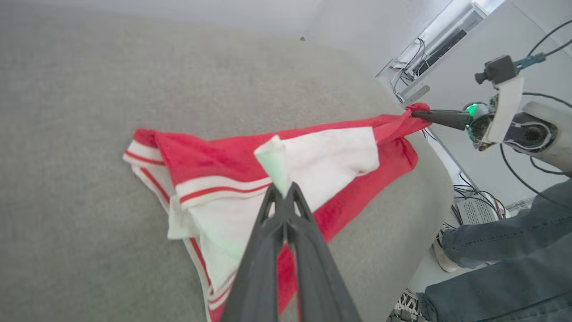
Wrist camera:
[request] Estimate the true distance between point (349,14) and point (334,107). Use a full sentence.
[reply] The segment joining point (349,14) and point (334,107) has a length of 451 mm.
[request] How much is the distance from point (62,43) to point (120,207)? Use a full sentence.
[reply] A straight line from point (62,43) to point (120,207) would be 212 mm long.
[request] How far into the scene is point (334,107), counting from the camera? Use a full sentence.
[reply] Point (334,107) appears at a camera distance of 383 mm.
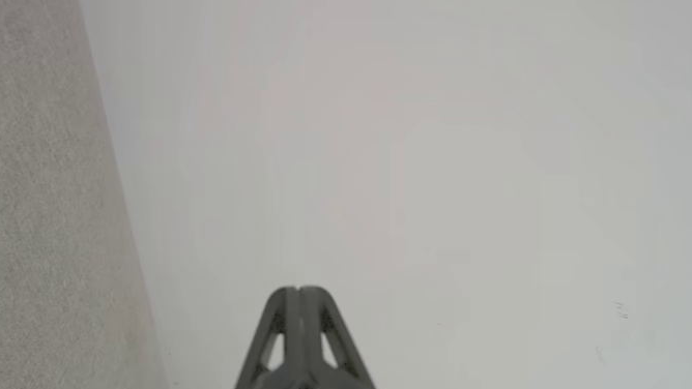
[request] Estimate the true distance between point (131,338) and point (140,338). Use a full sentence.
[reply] The segment joining point (131,338) and point (140,338) has a length of 32 mm.
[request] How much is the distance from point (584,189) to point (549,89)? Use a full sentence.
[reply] A straight line from point (584,189) to point (549,89) would be 134 mm long.
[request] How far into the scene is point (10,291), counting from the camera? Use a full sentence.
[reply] Point (10,291) appears at a camera distance of 236 mm.
